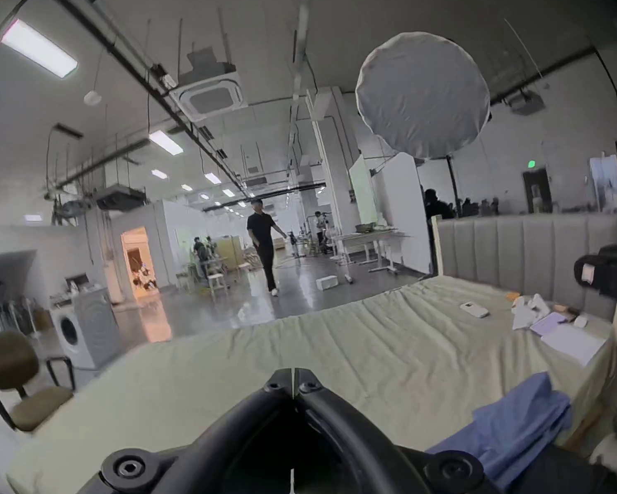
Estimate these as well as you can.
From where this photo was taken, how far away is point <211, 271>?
about 19.2 feet

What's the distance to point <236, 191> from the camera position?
about 26.4 feet

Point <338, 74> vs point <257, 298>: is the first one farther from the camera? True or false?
true

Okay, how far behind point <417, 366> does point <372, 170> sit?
about 13.4 feet

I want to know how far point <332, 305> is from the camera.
about 9.3 feet

